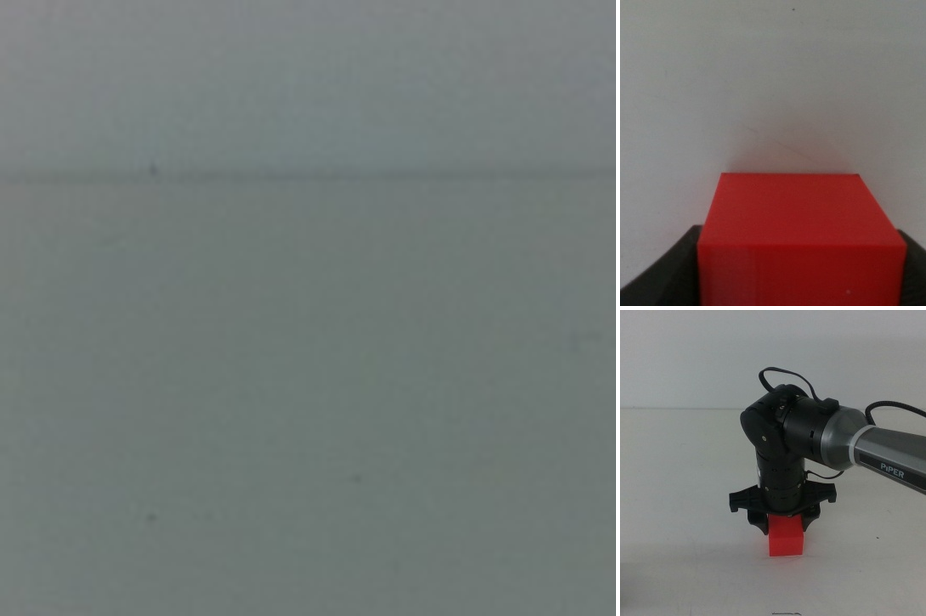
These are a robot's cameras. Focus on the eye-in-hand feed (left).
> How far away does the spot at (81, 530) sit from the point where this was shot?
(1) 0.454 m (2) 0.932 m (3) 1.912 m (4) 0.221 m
(1) 0.454 m
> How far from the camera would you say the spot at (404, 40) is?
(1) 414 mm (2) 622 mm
(2) 622 mm
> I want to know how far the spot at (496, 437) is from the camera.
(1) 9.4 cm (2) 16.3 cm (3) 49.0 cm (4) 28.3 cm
(3) 49.0 cm
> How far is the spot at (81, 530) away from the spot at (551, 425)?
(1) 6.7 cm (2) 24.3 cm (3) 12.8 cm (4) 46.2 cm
(3) 12.8 cm
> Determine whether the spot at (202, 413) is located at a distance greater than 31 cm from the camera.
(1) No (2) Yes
(2) Yes
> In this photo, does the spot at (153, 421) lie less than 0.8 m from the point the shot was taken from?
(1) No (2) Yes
(2) Yes
